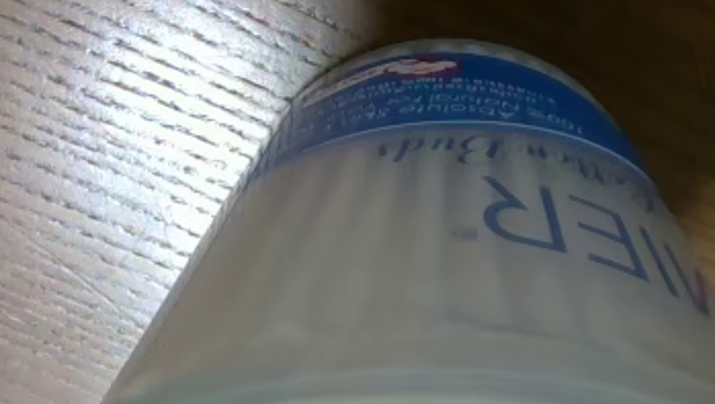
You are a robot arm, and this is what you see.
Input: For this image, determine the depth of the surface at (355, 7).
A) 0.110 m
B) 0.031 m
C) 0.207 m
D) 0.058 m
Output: A)
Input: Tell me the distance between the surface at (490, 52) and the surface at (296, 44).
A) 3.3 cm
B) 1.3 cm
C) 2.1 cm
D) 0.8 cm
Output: A)
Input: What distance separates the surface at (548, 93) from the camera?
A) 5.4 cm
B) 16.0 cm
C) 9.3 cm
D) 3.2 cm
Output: C)
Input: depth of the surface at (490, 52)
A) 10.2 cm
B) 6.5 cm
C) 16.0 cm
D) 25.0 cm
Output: A)
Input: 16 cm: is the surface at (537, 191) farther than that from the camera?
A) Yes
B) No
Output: B)
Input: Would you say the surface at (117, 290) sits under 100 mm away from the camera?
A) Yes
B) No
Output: B)
